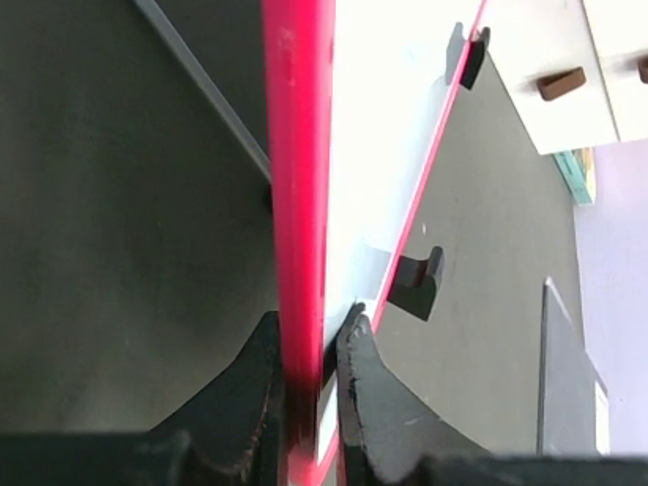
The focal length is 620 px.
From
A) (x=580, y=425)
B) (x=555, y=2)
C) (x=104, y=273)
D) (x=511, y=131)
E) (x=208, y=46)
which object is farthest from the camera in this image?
(x=580, y=425)

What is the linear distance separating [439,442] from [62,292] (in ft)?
0.31

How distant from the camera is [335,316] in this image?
0.395 ft

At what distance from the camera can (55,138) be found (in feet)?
0.46

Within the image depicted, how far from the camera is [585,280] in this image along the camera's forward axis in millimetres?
827

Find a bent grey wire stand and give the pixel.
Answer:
(167, 29)

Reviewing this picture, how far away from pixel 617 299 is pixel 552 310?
259 millimetres

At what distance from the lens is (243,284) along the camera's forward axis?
193mm

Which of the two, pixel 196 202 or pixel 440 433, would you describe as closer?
pixel 440 433

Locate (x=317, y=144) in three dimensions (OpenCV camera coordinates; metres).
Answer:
(-0.001, -0.012, 0.078)

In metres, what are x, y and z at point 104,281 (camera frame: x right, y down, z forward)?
(-0.053, 0.009, 0.147)

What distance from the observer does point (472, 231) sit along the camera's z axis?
410mm

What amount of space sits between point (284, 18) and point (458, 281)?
326mm

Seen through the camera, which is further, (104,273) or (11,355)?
(104,273)

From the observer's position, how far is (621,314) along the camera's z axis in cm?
79.5

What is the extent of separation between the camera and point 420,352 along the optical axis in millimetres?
311

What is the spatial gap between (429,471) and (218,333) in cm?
14.6

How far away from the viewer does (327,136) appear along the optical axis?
0.258 ft
